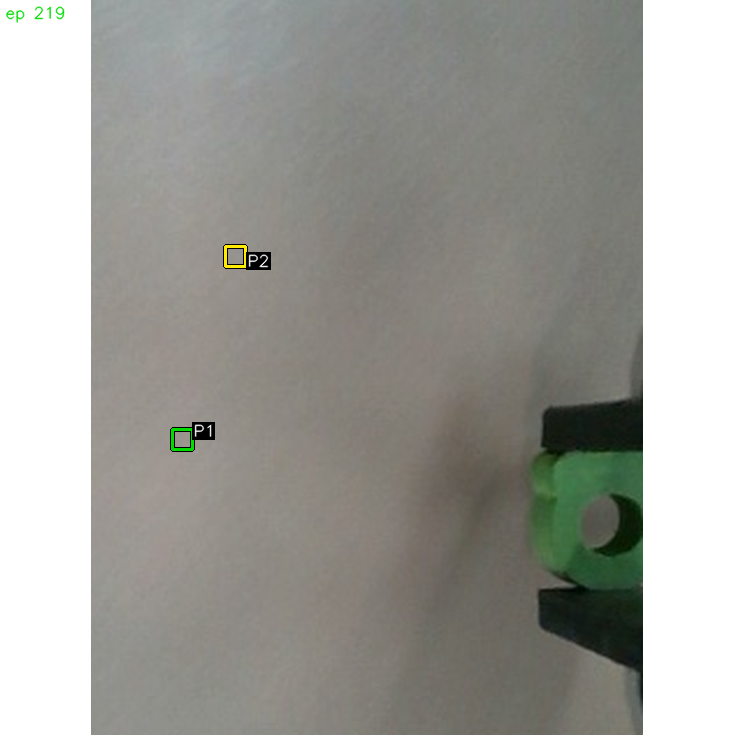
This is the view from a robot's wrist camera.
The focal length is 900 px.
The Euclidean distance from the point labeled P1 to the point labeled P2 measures 3.4 centimeters.
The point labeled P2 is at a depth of 16.1 centimeters.
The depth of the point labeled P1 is 15.7 centimeters.
